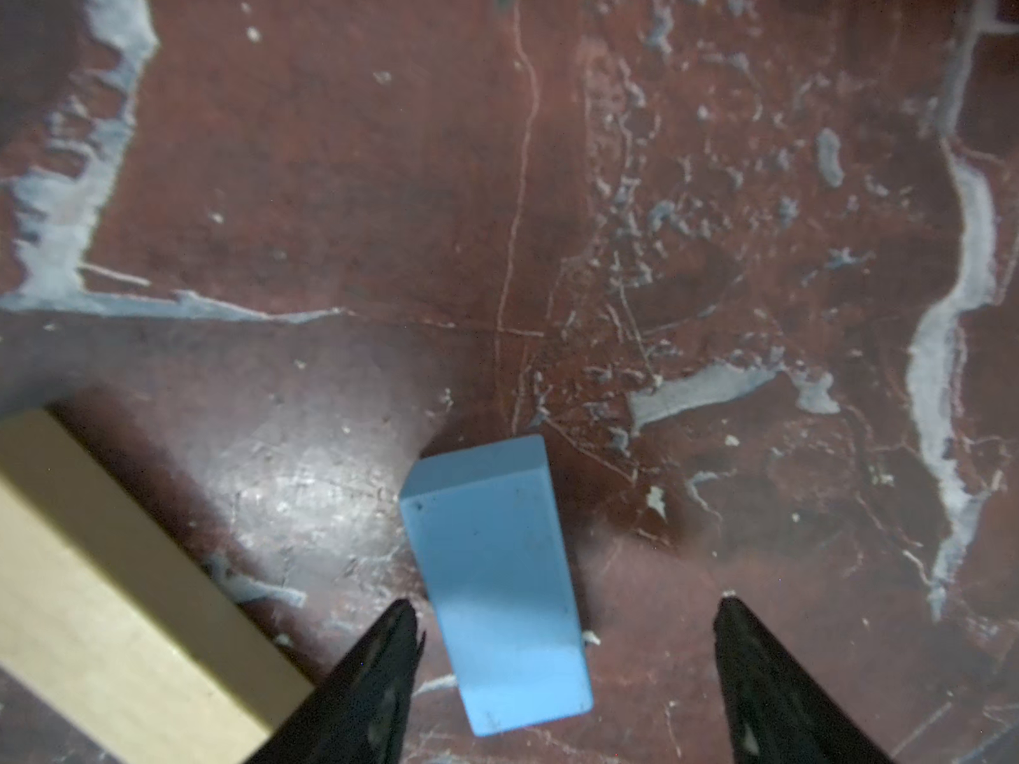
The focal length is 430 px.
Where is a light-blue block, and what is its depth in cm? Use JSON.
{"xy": [479, 507], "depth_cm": 8.2}
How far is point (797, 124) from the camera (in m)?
0.082
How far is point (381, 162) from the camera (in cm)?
7.8
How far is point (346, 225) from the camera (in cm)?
8.0
